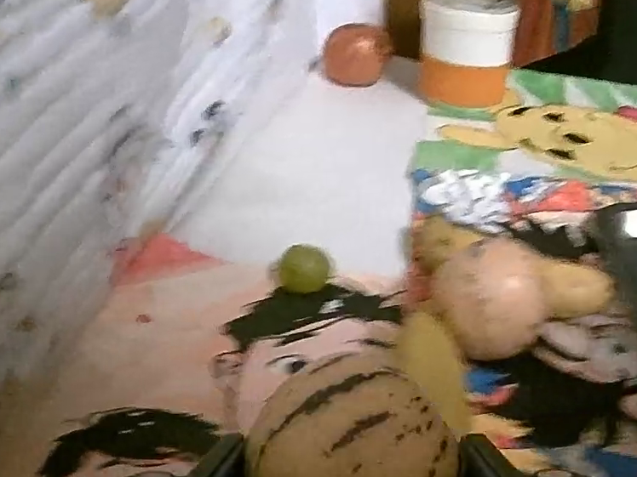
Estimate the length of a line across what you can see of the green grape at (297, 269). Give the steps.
Physical size ≈ 2.6 cm
Edges: (278, 269), (331, 269)
Size in the image = 331 - 278 = 53 px
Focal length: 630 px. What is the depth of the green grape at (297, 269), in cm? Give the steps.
Distance = focal length · physical size / size in the image = 630 · 2.6 / 53 = 30.9 cm
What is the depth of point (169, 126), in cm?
28.9
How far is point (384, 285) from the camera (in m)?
0.32
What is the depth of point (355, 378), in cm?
13.6
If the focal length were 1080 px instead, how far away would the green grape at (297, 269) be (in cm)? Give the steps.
Distance = focal length · physical size / size in the image = 1080 · 2.6 / 53 = 53.0 cm
